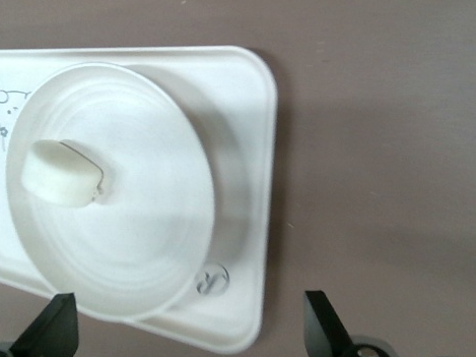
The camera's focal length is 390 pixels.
Is the bun too wide to fit in a gripper that opens to 14 centimeters? (yes/no)
no
To reach the plate near x=149, y=215, does the bun need to go left or right, judging by the image?
right
